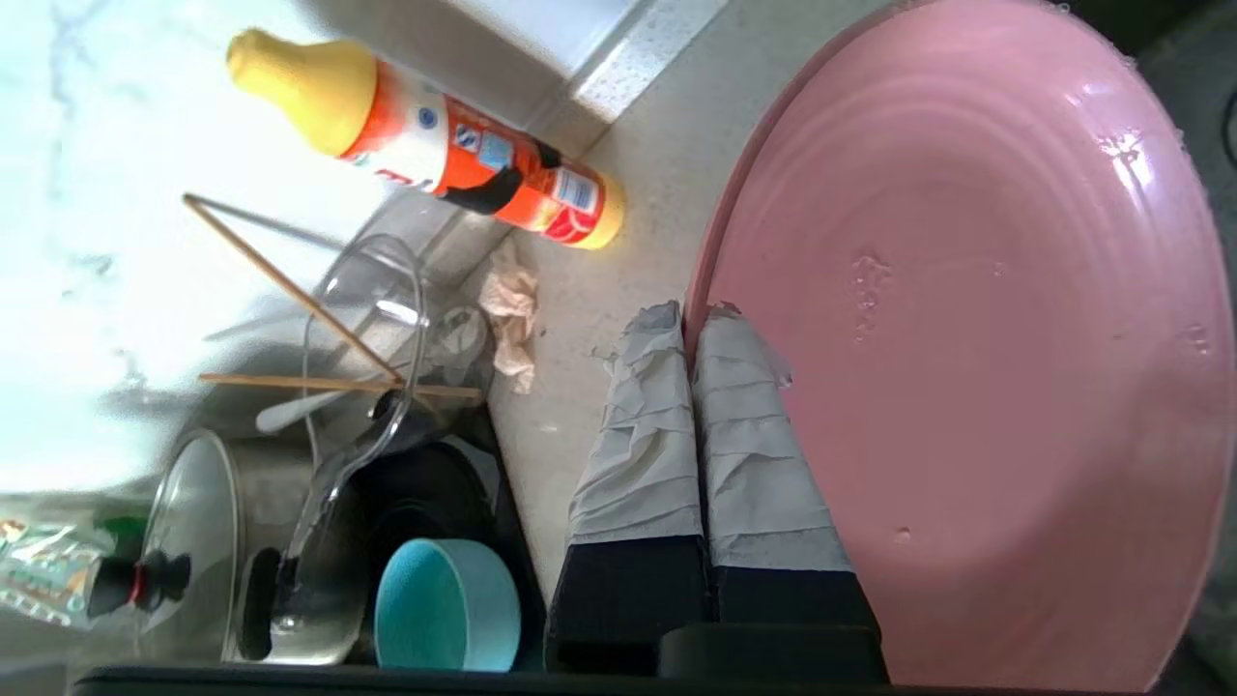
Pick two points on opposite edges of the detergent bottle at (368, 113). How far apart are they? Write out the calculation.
Actual span ≈ 24.3 cm
Edge pixels: (230, 41), (611, 241)
Span in the image = sqrt((611 - 230)^2 + (241 - 41)^2) = 430 px
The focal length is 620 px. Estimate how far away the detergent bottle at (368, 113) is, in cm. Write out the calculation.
Distance from the camera = focal length * actual span / span in the image = 620 * 24.3 / 430 = 35.0 cm
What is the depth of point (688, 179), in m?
0.410
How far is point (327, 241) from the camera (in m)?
0.489
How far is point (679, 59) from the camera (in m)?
0.428
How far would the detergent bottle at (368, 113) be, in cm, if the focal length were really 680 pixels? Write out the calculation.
Distance from the camera = focal length * actual span / span in the image = 680 * 24.3 / 430 = 38.4 cm
